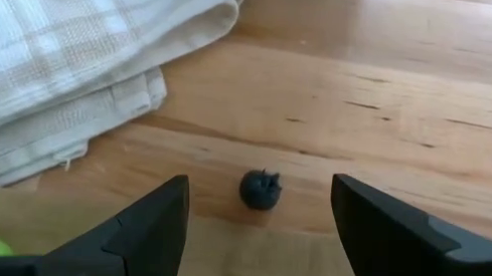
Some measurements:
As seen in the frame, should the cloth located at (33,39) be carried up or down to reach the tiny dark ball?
down
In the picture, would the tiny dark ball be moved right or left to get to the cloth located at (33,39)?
left
